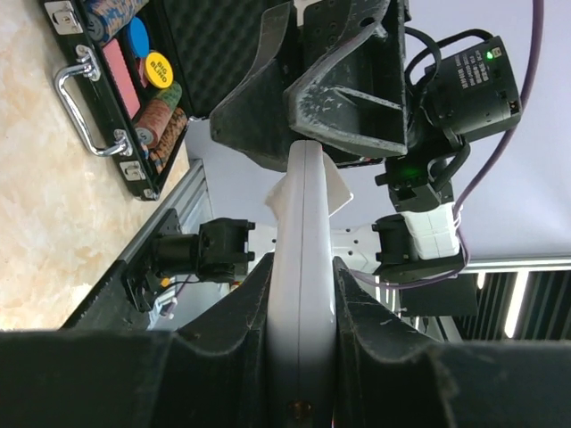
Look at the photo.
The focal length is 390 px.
the spot at (244, 175) depth from viewpoint	87 cm
the remote at (302, 232) vs the spot at (351, 69) nearer	the remote at (302, 232)
the spot at (308, 101) camera range	15 cm
the spot at (500, 307) depth value	400 cm
the spot at (242, 203) depth	90 cm
nearer item, the spot at (264, 285) vs the spot at (459, 366)	the spot at (459, 366)
Euclidean the spot at (264, 285)–the remote at (302, 232)	2 cm
point-to-point distance the spot at (459, 366)–the spot at (308, 101)	13 cm
